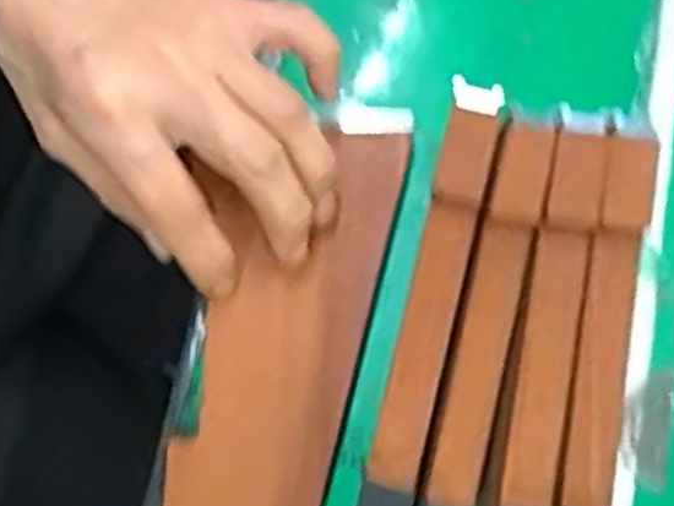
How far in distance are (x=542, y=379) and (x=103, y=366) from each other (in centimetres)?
28.1

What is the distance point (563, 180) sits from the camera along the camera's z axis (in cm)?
26.3

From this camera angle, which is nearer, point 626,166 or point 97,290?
point 626,166

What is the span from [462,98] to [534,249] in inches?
1.93

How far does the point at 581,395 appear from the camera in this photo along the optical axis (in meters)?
0.270

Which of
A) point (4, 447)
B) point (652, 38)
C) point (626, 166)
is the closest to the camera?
point (626, 166)

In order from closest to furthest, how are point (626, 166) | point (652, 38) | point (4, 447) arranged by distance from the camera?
point (626, 166) → point (652, 38) → point (4, 447)

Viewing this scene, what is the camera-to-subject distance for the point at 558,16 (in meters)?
0.364

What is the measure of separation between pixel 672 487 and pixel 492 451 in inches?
3.27

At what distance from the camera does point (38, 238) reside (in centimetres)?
47.8

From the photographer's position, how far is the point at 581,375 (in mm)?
271

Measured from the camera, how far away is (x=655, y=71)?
0.357 m

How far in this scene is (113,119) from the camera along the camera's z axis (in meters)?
0.276

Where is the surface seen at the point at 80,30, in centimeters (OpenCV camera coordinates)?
(-7.5, -6.6, 28.0)

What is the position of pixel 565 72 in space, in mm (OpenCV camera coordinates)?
(91, -72, 364)

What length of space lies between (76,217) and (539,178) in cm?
29.6

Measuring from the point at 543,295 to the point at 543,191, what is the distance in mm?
31

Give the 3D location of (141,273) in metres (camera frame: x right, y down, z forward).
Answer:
(-0.102, 0.011, 0.500)

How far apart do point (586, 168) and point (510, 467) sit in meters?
0.089

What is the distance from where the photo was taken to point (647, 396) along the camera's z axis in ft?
1.046

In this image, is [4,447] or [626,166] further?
[4,447]

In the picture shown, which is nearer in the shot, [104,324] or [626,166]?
[626,166]

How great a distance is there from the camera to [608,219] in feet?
0.869
